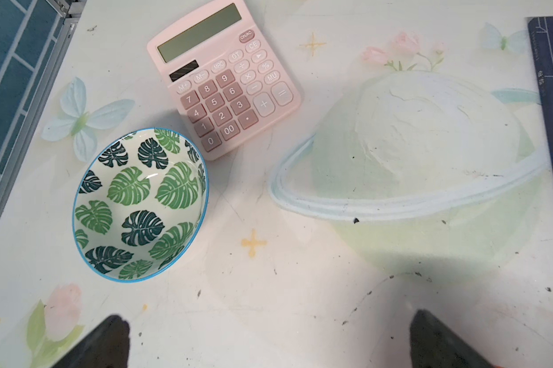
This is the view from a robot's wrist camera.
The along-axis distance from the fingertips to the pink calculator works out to 244 mm.
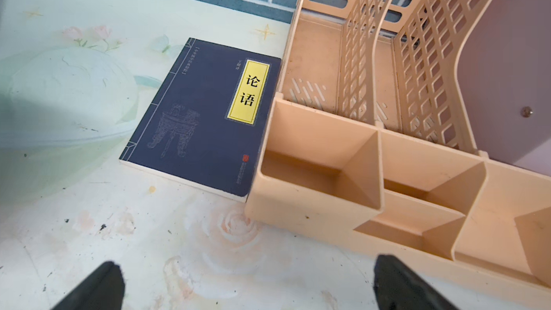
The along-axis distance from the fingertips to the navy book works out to 190 mm.
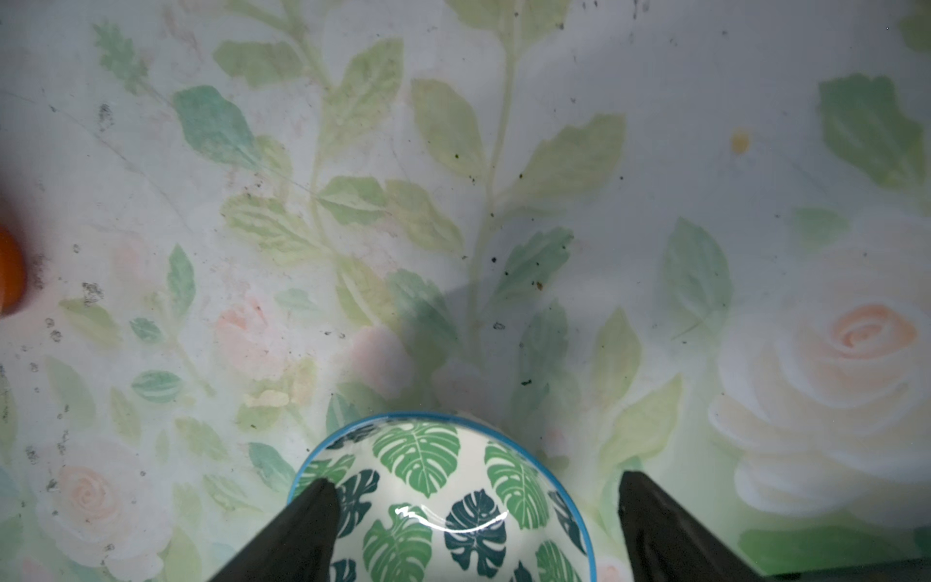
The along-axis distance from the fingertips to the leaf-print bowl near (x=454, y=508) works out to 48 mm.
